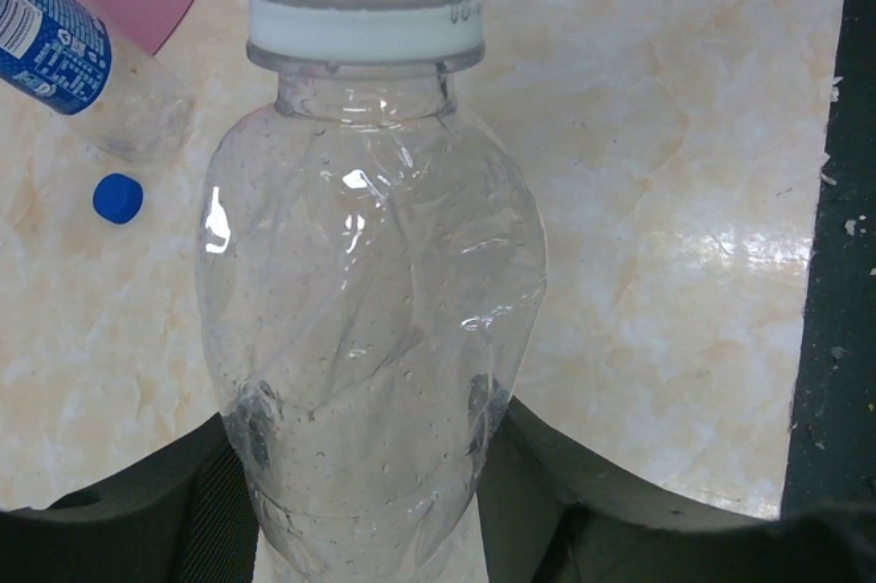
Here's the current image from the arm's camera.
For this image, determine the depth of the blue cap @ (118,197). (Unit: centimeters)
approximately 35.0 centimeters
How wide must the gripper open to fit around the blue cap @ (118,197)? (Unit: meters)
approximately 0.030 meters
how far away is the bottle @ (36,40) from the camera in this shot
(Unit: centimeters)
approximately 25.8 centimeters
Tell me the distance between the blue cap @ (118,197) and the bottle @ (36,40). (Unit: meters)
approximately 0.106 meters
